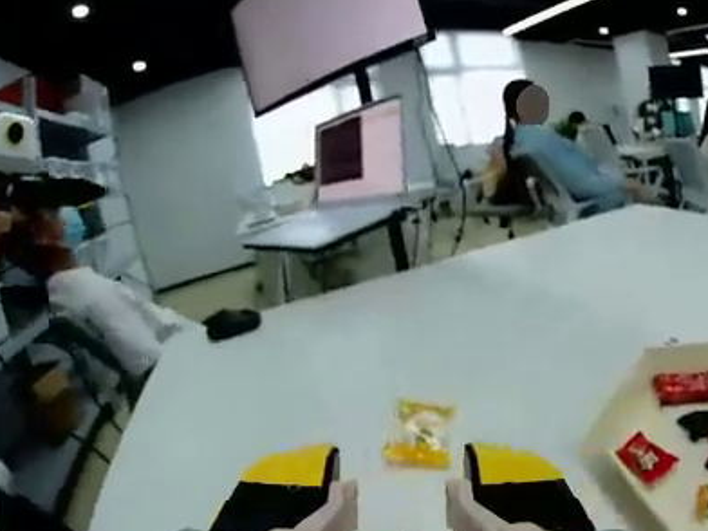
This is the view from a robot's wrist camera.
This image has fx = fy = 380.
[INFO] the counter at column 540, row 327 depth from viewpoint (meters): 0.40
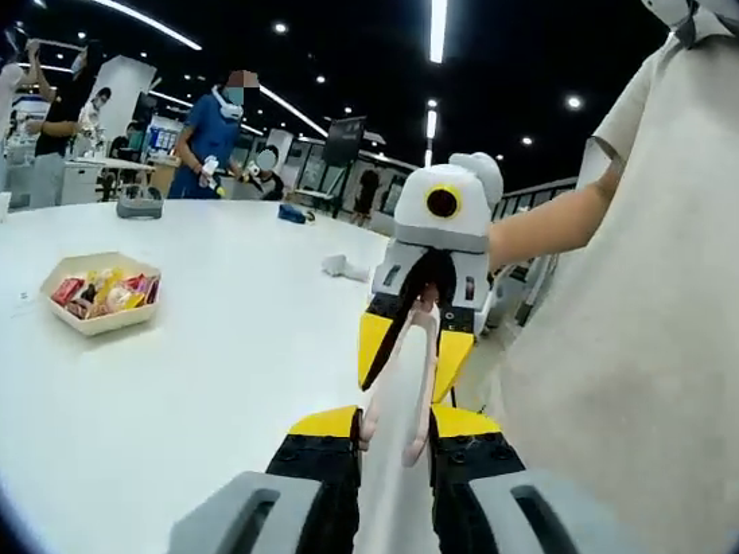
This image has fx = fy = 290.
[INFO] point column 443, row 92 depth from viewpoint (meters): 3.20
